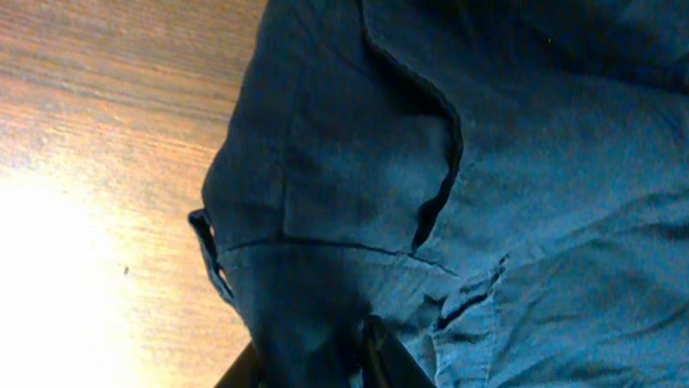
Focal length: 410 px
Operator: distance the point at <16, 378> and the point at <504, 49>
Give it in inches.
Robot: around 13.3 inches
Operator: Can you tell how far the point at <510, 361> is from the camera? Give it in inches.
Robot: around 10.5 inches
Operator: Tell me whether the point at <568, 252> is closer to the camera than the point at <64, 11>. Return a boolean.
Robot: false
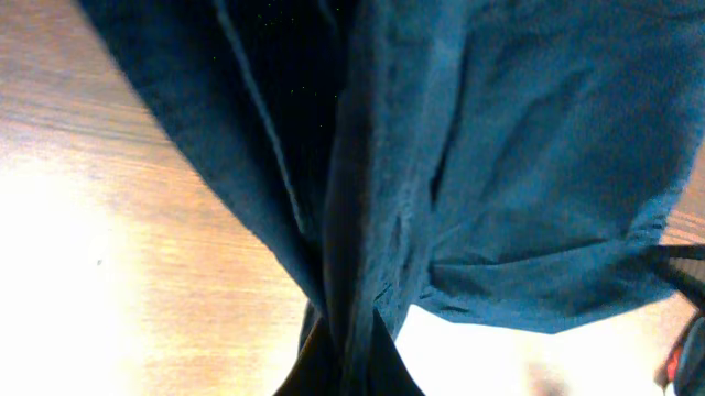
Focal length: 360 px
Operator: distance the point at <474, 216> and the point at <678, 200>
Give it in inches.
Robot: around 9.3 inches
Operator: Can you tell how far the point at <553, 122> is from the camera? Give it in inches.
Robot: around 11.4 inches
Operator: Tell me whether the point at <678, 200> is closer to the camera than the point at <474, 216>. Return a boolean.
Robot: false
